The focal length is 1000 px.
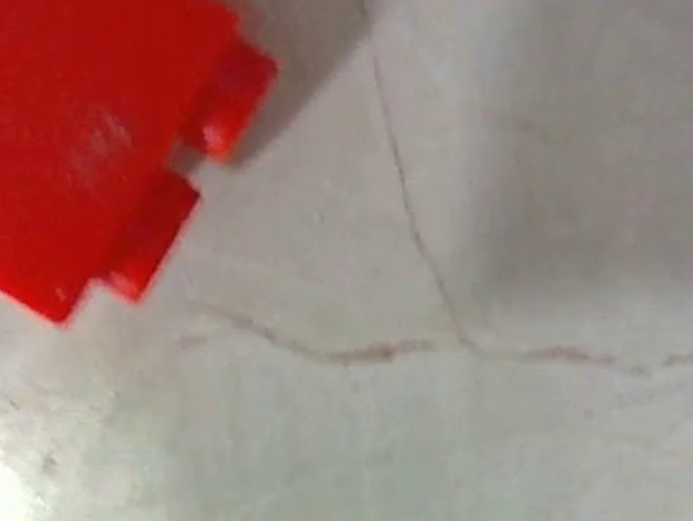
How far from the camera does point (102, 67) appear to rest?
0.083m

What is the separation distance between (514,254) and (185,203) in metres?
0.041

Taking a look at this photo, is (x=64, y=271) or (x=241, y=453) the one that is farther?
(x=241, y=453)

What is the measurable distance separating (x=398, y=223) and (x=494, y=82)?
0.019 metres

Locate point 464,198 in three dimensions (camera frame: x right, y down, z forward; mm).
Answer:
(14, -7, 118)

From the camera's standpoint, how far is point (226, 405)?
0.407 feet

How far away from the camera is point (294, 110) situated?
11.5 cm

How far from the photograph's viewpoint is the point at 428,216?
0.119m

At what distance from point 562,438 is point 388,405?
2.3 centimetres

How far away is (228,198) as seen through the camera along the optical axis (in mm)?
118

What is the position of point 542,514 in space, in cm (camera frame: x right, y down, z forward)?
(2.6, 3.4, 12.9)

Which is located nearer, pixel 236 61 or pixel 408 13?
pixel 236 61

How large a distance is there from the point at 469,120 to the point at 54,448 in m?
0.066

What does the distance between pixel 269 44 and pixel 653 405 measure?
6.5cm

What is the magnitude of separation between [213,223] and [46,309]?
0.108 ft

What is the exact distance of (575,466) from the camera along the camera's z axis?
0.418 feet

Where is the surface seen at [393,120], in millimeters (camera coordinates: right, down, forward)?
(5, -16, 116)

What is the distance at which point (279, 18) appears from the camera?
113 millimetres

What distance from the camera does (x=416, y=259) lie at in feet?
0.394

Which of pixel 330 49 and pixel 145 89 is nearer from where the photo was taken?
pixel 145 89

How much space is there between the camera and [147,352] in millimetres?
122
